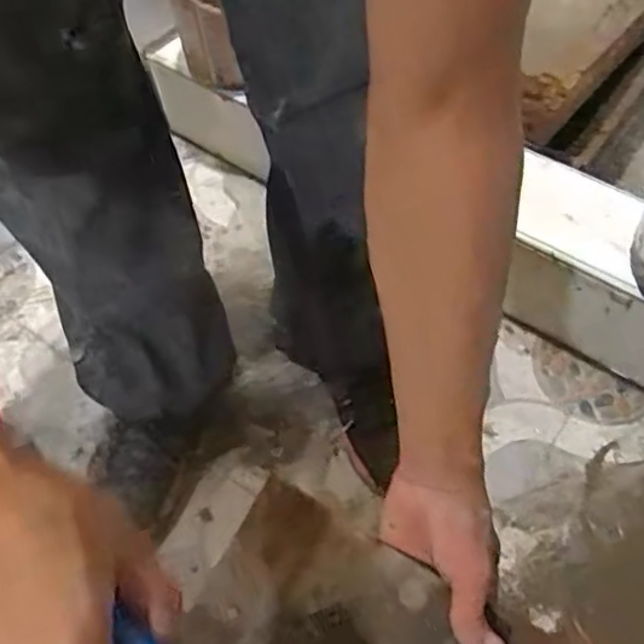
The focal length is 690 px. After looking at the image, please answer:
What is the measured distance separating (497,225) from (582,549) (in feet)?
1.804

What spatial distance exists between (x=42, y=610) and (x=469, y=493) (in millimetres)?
260

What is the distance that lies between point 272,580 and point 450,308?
0.837 ft

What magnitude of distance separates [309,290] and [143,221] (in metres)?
0.185

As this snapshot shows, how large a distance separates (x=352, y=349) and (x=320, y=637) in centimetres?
32.6

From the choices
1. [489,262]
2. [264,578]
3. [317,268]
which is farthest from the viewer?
[317,268]

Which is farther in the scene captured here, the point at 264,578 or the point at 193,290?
the point at 193,290

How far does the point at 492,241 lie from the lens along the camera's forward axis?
379 mm

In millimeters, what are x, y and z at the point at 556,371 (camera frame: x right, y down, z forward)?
(323, 65, 905)

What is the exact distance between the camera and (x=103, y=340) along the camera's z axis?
0.771m

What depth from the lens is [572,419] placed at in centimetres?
86.6

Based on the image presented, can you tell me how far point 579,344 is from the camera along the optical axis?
916 mm

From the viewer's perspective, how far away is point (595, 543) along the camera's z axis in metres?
0.794

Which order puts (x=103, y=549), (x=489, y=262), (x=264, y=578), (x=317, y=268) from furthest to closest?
(x=317, y=268) > (x=264, y=578) > (x=489, y=262) > (x=103, y=549)

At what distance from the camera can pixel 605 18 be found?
39.46 inches

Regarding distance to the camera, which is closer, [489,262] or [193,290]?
[489,262]

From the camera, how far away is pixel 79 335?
792 millimetres

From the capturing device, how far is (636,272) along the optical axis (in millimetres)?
775

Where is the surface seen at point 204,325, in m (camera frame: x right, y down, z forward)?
(-0.122, 0.002, 0.768)

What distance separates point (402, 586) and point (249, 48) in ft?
1.492

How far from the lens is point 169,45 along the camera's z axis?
3.414 ft

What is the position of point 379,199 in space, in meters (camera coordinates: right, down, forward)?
(0.035, -0.069, 0.379)
